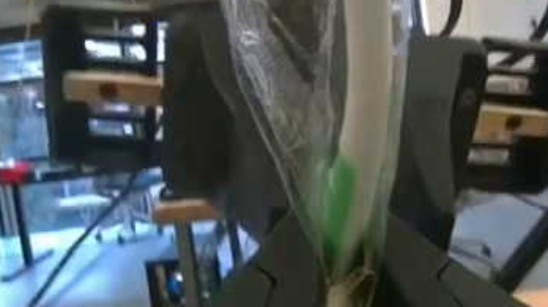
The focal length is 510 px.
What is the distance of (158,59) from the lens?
0.179m

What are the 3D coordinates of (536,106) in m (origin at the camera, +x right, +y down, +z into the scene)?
(0.098, -0.018, 0.186)

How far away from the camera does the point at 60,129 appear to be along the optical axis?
0.580 ft

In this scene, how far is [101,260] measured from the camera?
4117 millimetres

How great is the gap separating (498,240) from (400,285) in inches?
138.10

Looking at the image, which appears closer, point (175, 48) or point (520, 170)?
point (175, 48)

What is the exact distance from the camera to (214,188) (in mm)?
169

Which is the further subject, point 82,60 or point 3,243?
point 3,243

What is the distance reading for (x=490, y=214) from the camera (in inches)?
148.12

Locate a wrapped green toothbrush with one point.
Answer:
[337,29]

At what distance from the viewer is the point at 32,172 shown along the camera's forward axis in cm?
372.7

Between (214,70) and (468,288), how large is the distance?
0.108 metres

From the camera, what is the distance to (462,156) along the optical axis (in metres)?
0.175

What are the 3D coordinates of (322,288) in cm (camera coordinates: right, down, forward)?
(0.7, 1.8, 6.9)

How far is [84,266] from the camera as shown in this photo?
13.091 ft

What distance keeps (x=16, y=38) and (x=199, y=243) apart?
3412 mm

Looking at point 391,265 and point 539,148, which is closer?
point 391,265

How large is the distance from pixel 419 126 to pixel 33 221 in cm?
448.1
